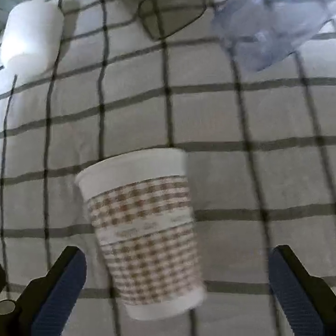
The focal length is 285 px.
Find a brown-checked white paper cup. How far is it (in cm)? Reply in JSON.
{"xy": [145, 231], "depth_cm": 15.2}
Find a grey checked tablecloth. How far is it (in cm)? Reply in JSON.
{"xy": [311, 143], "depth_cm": 19.8}
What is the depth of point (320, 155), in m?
0.194
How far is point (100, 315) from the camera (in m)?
0.200
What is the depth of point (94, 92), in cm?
25.3
